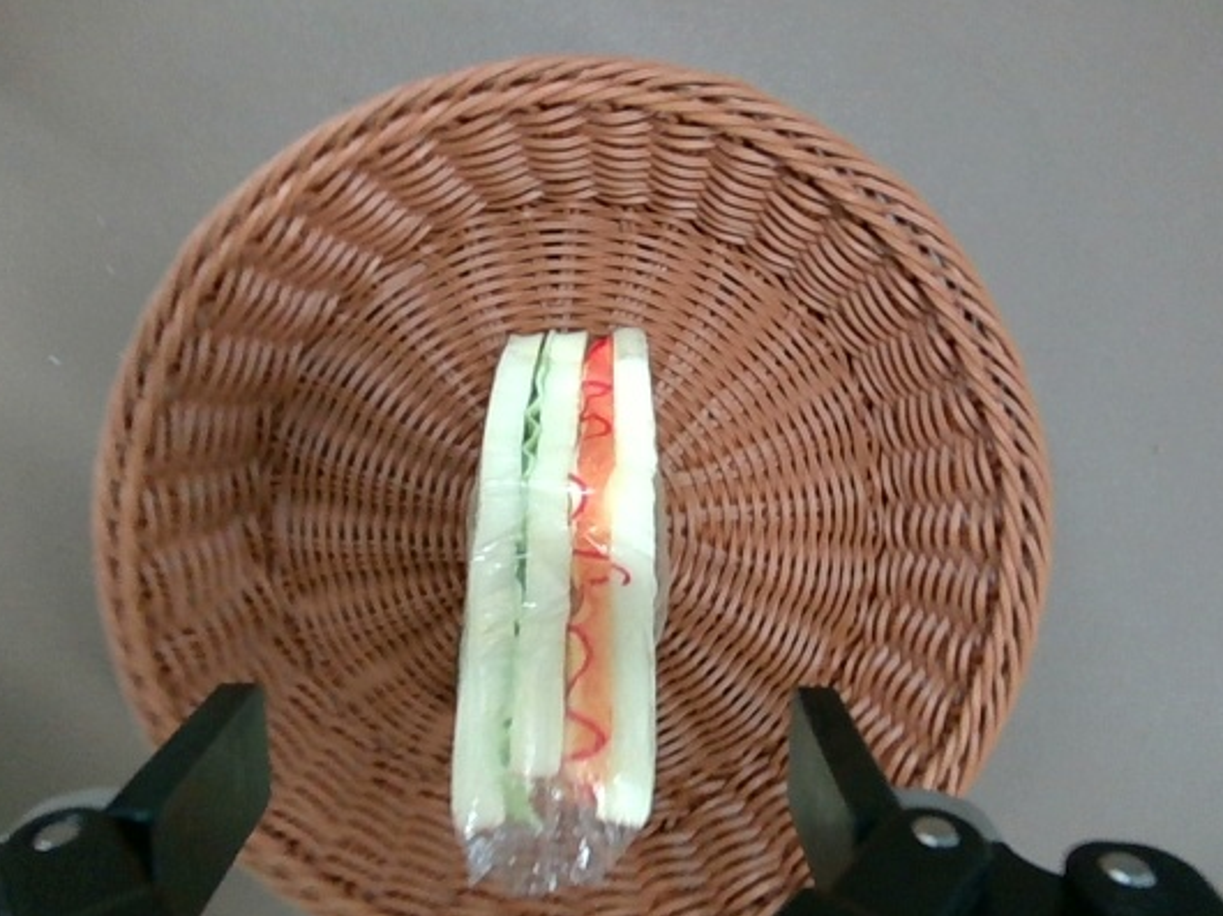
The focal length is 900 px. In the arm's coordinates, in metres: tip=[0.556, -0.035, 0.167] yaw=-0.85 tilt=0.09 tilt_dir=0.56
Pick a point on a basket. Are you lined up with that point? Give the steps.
Basket: pixel (827, 310)
Going straight down, the gripper lands at: (549, 600)
Gap right in the image ~ 0.094 m
Gap up in the image ~ 0.076 m
Image right, in the arm's axes = (cos(yaw), sin(yaw)) = (cos(-0.85), sin(-0.85)) = (0.660, -0.751)
Image up, in the arm's axes = (-sin(yaw), cos(yaw)) = (0.751, 0.660)
Move = gap right * image right + gap up * image up = 0.094 * (0.660, -0.751) + 0.076 * (0.751, 0.660) = (0.119, -0.020) m
Goal = tip + move = (0.556, -0.035) + (0.119, -0.020) = (0.675, -0.055) m
Length of the move = sqrt(0.119**2 + (-0.020)**2) = 0.121 m
Lined up (within 0.02 m)? 0.121 >= 0.02, so no
